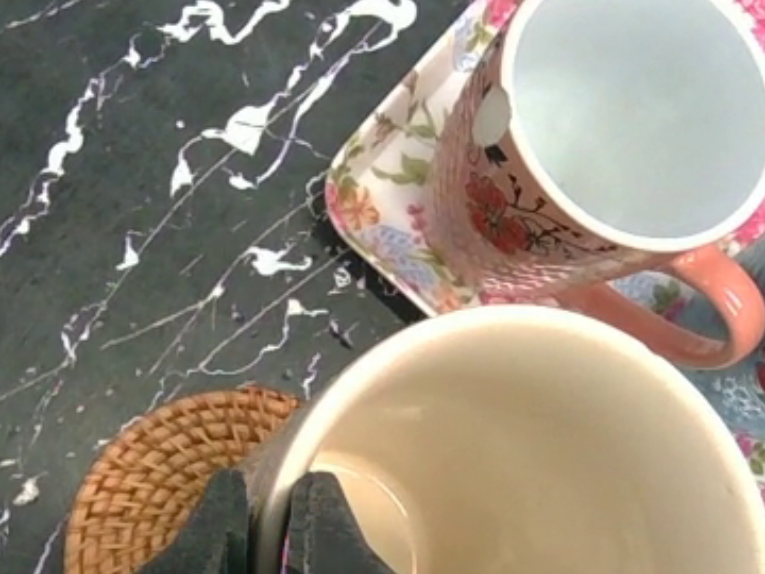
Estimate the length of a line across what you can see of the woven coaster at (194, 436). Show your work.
Actual size ≈ 7.8 cm
Edges: (64, 571), (237, 390)
Size in the image = √((237 - 64)² + (571 - 390)²) = 250 px
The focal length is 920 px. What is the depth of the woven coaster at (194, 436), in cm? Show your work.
Depth = focal length · actual size / size in the image = 920 · 7.8 / 250 = 28.7 cm
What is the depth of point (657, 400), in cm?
15.8
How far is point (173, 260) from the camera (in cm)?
31.0
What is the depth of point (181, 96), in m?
0.319
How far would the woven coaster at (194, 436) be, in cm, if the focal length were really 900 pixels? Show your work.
Depth = focal length · actual size / size in the image = 900 · 7.8 / 250 = 28.1 cm
